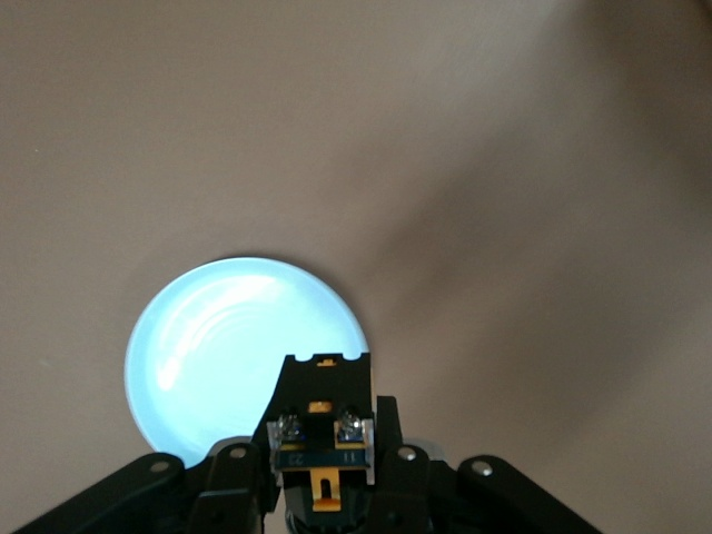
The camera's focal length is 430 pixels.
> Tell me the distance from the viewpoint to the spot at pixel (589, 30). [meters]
Around 0.338 m
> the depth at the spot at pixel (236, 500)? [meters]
Around 0.091 m
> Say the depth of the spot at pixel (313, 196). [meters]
Around 0.338 m
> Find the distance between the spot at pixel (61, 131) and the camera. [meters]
Around 0.324 m
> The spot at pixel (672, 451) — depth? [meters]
Around 0.376 m
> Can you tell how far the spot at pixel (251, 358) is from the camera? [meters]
Around 0.339 m
